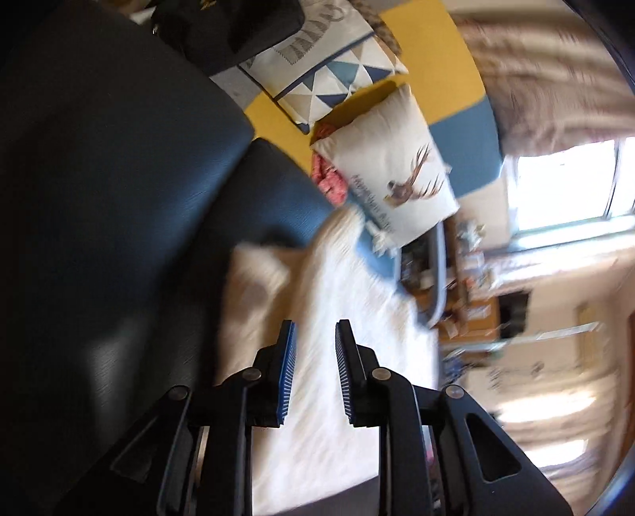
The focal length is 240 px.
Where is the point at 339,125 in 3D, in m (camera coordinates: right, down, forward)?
(0.076, -0.403, 0.617)

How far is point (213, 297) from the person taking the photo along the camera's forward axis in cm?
17.1

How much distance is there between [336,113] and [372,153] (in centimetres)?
15.4

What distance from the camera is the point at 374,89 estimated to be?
519mm

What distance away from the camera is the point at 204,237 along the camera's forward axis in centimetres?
17.6

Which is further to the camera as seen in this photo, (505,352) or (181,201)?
(505,352)

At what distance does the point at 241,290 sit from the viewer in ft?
0.511

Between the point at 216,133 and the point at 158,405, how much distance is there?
215 mm

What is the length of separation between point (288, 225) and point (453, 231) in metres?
1.243

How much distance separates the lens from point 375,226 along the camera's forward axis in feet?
2.662

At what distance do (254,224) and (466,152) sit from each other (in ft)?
2.727

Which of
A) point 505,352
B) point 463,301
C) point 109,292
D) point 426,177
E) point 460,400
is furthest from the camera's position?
point 505,352

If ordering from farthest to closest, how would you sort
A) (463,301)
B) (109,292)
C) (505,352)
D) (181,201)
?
(505,352), (463,301), (181,201), (109,292)

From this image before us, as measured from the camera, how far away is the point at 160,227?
0.482ft

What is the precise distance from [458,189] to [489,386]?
2567 millimetres

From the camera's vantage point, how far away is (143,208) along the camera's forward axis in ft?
0.449

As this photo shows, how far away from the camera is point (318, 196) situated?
29.1 centimetres

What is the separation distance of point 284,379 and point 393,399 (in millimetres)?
41

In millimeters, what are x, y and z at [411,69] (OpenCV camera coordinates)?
(268, -533, 464)

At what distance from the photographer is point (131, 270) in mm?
127

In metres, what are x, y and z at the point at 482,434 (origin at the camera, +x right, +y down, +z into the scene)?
(0.054, 0.053, 0.050)

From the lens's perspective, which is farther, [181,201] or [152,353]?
[181,201]

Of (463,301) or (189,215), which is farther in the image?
(463,301)
